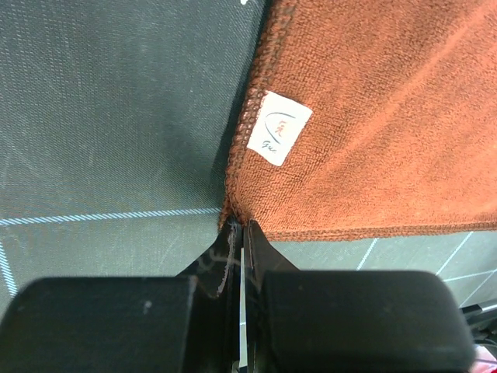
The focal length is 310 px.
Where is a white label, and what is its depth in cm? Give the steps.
Location: (282, 120)
Edge pixels: (259, 153), (290, 100)
Apparent size = √((290 − 259)² + (153 − 100)²) = 61 px
Real size ≈ 2.5 cm
Depth = focal length × real size ÷ apparent size = 310 × 2.5 ÷ 61 = 12.7 cm
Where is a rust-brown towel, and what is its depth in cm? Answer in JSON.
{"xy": [392, 157], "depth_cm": 15.5}
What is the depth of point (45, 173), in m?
0.110
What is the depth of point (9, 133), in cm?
9.8
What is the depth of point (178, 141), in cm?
12.0
